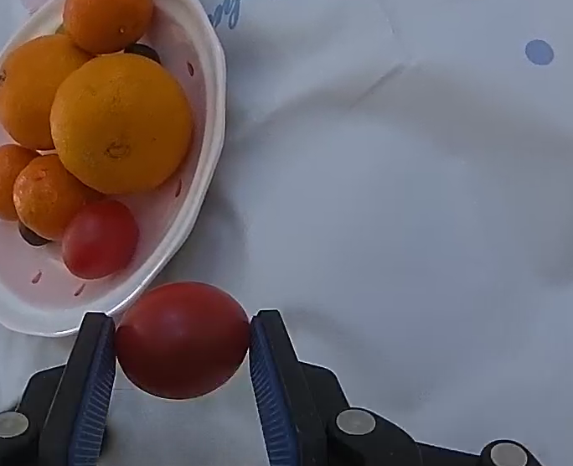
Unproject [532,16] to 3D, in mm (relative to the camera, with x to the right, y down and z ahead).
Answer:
(91, -73, 157)

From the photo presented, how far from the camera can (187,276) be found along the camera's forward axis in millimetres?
215

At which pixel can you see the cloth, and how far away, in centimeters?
[539, 184], 15.4 centimeters

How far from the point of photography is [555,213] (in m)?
0.151

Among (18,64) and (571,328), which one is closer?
(571,328)

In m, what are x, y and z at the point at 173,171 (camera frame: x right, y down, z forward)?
(-0.051, -0.028, 0.230)

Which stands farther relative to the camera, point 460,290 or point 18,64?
point 18,64

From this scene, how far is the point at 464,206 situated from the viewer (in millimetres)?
165

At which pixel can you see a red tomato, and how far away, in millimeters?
(183, 339), 112 millimeters

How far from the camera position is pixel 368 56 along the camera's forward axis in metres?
0.186

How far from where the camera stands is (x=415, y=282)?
170 mm

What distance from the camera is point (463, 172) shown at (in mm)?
167

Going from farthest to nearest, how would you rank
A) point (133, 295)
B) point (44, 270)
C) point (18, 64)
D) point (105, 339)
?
1. point (44, 270)
2. point (18, 64)
3. point (133, 295)
4. point (105, 339)

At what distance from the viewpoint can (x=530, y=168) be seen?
155mm

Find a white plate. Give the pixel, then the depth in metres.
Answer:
(203, 159), 0.204 metres

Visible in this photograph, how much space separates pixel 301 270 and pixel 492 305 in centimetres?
7.0

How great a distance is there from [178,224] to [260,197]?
0.113 ft

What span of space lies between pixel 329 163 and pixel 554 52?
0.304 feet

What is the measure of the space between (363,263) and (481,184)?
48 millimetres

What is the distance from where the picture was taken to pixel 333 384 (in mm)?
97
